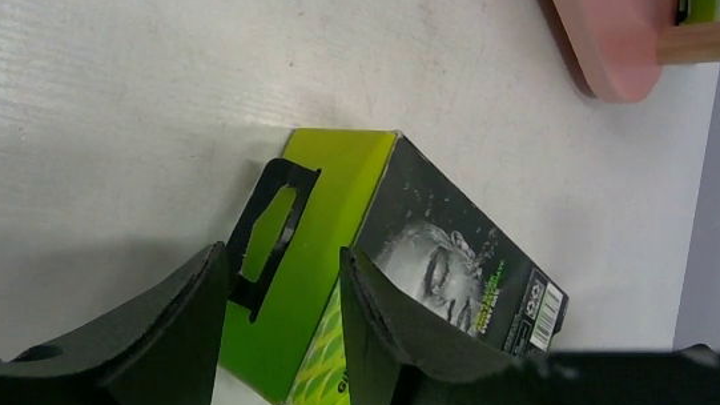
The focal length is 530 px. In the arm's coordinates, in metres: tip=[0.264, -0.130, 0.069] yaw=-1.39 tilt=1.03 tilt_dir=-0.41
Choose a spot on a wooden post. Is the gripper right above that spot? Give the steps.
Wooden post: pixel (700, 41)
Where the gripper would land: (190, 230)
Gap right in the picture ≈ 0.399 m
Gap up in the picture ≈ 0.110 m
Picture right, in the arm's axes = (cos(yaw), sin(yaw)) = (cos(-1.39), sin(-1.39)) = (0.180, -0.984)
Picture up, in the arm's axes = (-sin(yaw), cos(yaw)) = (0.984, 0.180)
Move = gap right × picture right + gap up × picture up = 0.399 × (0.180, -0.984) + 0.110 × (0.984, 0.180) = (0.180, -0.373) m
New position = tip + move = (0.264, -0.130) + (0.180, -0.373) = (0.444, -0.503) m
Length of the move = √(0.180² + (-0.373)²) = 0.414 m
Lined up (within 0.02 m)? 0.414 ≥ 0.02, so no
